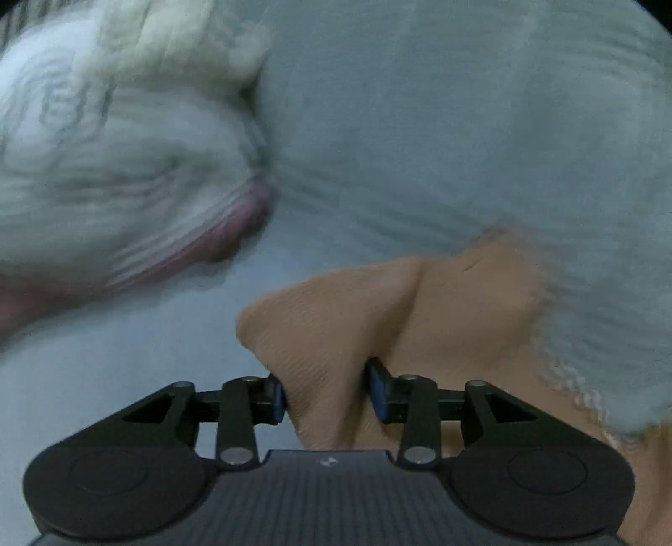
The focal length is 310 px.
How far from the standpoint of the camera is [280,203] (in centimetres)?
39.8

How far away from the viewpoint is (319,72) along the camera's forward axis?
12.29 inches

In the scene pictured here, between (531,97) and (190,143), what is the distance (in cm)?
35.5

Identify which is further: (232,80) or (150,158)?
(232,80)

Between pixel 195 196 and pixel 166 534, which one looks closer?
pixel 166 534

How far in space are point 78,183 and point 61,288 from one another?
10.9 cm

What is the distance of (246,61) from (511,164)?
0.343 m

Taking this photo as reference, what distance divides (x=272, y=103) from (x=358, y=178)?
173mm

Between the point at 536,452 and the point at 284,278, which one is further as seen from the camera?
the point at 284,278

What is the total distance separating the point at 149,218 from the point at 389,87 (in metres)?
0.283

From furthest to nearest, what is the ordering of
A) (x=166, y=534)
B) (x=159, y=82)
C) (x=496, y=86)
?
1. (x=159, y=82)
2. (x=496, y=86)
3. (x=166, y=534)

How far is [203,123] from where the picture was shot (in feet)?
0.982

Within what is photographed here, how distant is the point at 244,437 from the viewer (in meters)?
0.066

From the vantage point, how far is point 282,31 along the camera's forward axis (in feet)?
1.080

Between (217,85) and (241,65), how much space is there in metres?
0.041

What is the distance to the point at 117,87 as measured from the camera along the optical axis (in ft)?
0.719

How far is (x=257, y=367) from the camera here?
25.7cm

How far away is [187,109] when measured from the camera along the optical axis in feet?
0.934

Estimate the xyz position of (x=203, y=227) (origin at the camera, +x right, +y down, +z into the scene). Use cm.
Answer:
(-13.8, -6.9, 32.1)

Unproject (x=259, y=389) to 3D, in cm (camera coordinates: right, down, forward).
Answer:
(-2.3, 3.4, 10.0)

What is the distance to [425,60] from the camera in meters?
0.243

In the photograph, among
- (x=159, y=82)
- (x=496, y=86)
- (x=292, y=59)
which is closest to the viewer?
(x=496, y=86)

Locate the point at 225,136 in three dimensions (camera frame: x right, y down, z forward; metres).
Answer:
(-0.122, -0.180, 0.324)
